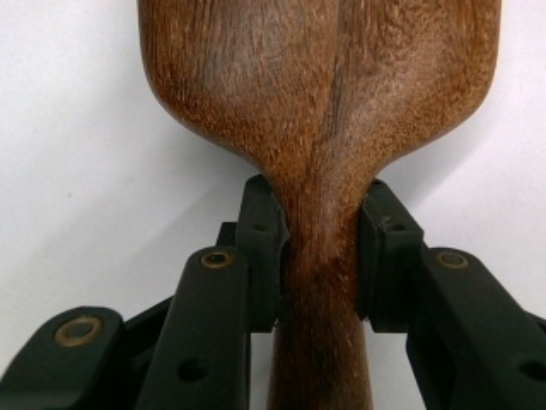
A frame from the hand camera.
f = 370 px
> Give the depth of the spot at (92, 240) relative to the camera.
Approximately 0.117 m
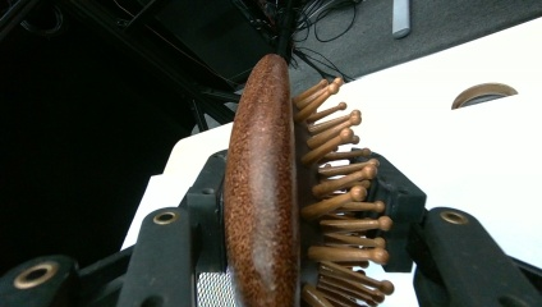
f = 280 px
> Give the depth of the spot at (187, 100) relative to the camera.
Approximately 1.494 m
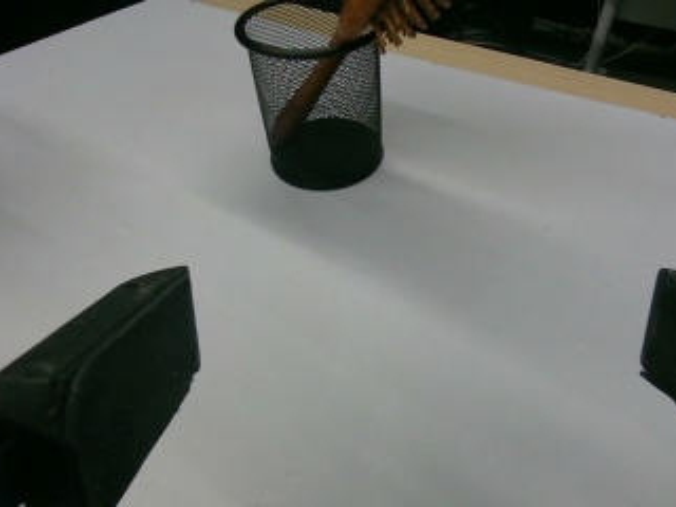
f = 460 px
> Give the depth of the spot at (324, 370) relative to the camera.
Approximately 0.226 m
